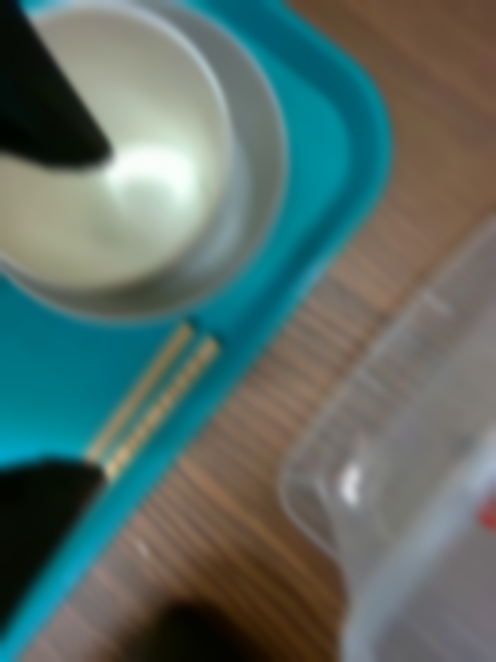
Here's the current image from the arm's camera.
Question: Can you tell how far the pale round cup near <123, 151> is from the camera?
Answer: Looks like 20 cm.

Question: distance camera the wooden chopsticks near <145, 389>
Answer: The depth is 21 cm.

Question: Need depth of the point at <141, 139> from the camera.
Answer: About 20 cm.

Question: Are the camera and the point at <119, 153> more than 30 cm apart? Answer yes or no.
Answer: No

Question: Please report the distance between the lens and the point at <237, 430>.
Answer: I'd estimate 21 cm.

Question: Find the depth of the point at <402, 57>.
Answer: Its depth is about 21 cm.

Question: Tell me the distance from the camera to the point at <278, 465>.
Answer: That's 21 cm.

